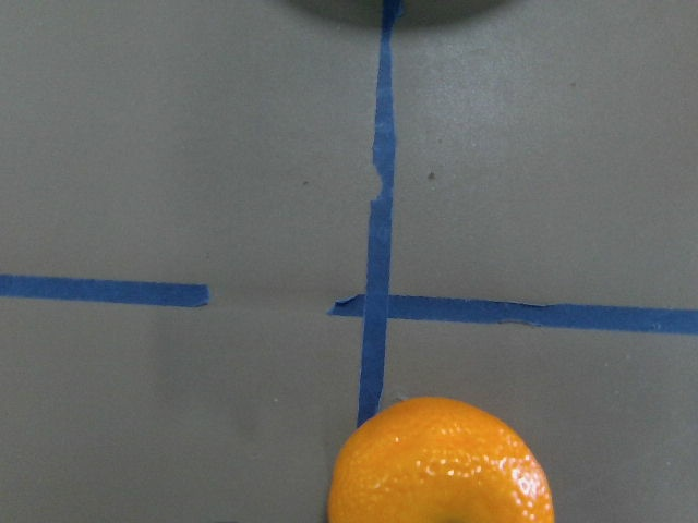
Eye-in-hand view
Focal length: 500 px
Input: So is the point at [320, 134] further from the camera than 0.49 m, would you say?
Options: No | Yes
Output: No
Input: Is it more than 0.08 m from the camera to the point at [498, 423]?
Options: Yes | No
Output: Yes
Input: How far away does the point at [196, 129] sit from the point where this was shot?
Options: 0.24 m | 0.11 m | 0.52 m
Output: 0.24 m
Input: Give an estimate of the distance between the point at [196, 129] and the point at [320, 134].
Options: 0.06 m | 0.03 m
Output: 0.06 m
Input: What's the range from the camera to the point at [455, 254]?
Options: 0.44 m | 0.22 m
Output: 0.22 m
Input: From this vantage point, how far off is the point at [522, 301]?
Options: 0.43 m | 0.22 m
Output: 0.22 m
